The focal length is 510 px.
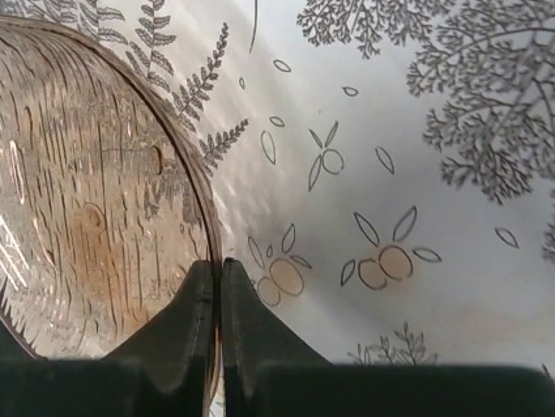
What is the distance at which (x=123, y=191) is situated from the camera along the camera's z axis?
0.192m

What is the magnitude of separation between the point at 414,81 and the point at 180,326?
78 mm

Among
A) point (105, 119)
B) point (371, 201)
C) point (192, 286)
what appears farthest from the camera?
point (105, 119)

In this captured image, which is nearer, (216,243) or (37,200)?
(216,243)

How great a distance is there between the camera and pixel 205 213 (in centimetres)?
17.3

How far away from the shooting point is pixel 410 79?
0.124m

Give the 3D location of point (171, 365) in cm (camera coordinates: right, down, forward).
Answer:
(-1.6, 2.3, 7.4)

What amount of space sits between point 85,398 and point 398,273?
0.384 ft

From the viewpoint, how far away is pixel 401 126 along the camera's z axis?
12.8 centimetres

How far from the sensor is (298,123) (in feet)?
0.472

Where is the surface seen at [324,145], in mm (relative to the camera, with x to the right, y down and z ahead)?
(13, -17, 141)

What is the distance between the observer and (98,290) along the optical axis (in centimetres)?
21.6

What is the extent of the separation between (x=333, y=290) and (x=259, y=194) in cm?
3.6

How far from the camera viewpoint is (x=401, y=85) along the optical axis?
4.93 inches

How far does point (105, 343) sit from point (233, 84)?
0.136 metres

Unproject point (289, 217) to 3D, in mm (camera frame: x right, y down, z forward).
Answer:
(3, 3, 155)

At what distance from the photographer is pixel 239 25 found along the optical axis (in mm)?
145

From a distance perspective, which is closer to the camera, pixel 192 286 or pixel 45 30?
pixel 192 286

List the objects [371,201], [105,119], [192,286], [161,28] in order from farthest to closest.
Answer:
[105,119], [161,28], [371,201], [192,286]

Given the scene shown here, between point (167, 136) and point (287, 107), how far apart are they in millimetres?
49

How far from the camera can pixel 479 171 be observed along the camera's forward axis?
0.398 feet

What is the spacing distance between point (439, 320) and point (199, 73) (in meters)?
0.099

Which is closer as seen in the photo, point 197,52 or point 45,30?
point 197,52
